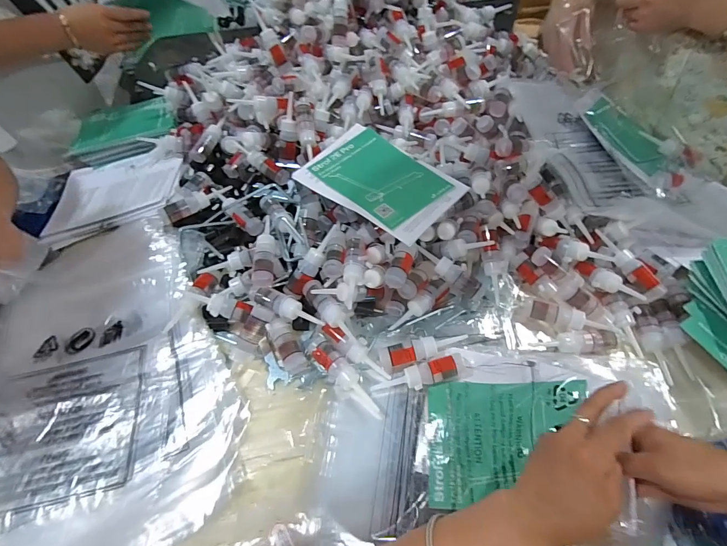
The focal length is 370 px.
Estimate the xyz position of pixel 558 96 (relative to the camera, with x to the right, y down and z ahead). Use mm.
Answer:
(342, -307, 617)

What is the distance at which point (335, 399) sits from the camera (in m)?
0.45

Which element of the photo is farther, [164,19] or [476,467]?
[164,19]

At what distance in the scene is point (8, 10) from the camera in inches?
26.35

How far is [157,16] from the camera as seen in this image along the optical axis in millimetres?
729

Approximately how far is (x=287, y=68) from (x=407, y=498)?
2.209 feet

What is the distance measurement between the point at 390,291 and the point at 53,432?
414 millimetres

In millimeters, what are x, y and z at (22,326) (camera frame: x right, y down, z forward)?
(-446, 68, 522)

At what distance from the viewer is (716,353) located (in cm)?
38.5

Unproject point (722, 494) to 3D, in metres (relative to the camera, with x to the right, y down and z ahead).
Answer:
(0.298, 0.182, 0.298)

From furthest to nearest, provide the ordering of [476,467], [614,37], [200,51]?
[200,51] → [614,37] → [476,467]

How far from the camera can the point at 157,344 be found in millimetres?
490

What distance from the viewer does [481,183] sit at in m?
0.49

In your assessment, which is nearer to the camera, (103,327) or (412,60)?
(103,327)

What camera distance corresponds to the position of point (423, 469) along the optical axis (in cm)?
39.3

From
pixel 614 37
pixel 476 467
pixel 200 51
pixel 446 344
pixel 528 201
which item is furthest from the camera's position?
pixel 200 51

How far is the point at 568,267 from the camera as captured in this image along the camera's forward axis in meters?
0.47

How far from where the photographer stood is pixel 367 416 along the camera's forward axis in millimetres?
432

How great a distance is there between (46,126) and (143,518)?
28.61 inches

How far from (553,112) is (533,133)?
68 millimetres

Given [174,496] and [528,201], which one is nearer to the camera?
[174,496]

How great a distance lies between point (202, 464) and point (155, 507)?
5.4 centimetres

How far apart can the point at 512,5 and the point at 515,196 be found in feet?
1.70
